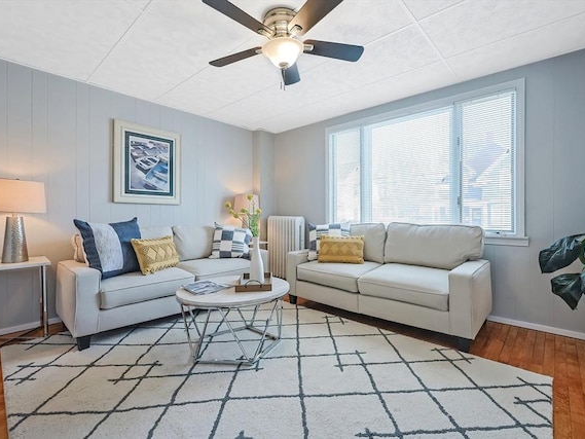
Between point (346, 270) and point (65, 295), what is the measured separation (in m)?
2.45

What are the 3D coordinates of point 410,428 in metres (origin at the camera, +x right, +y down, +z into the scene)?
(0.58, 1.02, 1.44)

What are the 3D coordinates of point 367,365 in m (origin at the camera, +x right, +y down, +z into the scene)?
(0.52, 1.01, 2.03)

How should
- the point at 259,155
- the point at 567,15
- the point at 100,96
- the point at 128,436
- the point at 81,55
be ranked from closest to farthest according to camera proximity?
the point at 128,436
the point at 567,15
the point at 81,55
the point at 100,96
the point at 259,155

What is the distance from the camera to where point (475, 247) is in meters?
2.74

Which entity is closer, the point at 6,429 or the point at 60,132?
the point at 6,429

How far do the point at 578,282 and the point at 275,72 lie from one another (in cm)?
298

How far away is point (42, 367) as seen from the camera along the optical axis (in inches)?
81.8

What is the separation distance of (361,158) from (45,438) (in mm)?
3750

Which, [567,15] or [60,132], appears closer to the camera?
[567,15]

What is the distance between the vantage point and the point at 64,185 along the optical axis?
3.01 meters

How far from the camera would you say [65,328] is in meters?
2.78

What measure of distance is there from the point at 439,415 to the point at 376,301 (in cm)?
116

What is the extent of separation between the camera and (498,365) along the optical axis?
2.01 metres

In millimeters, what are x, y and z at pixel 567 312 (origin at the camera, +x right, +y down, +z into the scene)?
(2341, 789, 2466)

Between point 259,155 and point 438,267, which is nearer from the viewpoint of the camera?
point 438,267

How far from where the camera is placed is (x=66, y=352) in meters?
2.31

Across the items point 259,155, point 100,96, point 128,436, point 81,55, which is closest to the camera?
point 128,436

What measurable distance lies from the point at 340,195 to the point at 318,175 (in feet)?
1.57

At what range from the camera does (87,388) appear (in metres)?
1.82

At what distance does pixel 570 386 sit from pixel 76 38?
4154 mm

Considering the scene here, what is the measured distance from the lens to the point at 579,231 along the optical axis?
242 centimetres

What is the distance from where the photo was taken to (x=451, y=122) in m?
3.15
